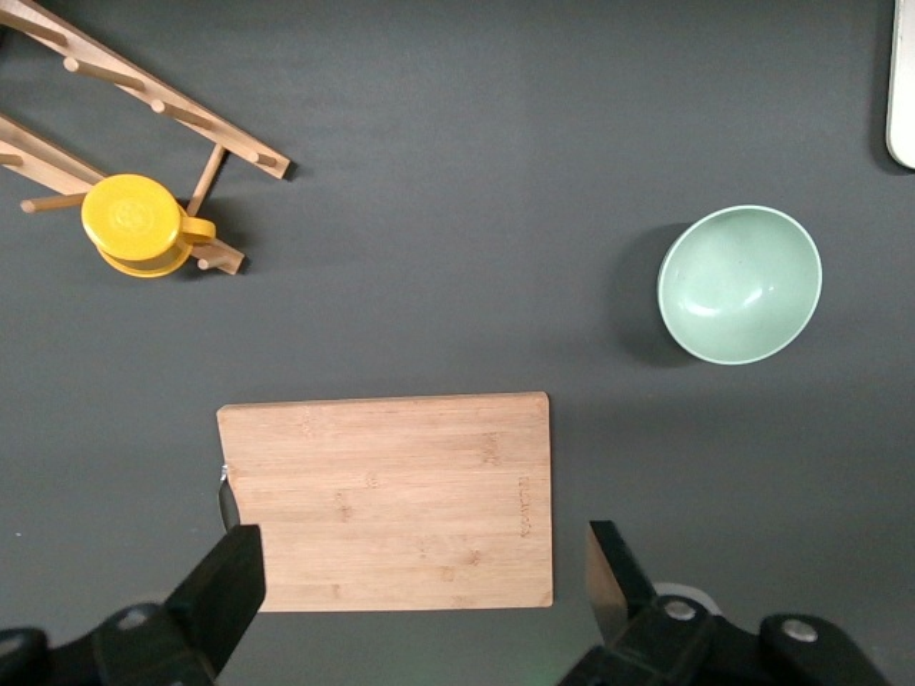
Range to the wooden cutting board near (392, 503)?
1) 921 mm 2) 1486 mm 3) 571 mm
3)
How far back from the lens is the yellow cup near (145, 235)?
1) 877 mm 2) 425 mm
2)
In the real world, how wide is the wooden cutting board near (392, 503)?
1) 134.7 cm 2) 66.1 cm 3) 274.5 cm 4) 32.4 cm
4)
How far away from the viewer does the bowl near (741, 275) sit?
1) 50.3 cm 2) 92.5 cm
1)
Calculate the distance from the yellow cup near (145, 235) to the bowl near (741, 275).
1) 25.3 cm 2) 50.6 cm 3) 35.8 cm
2)
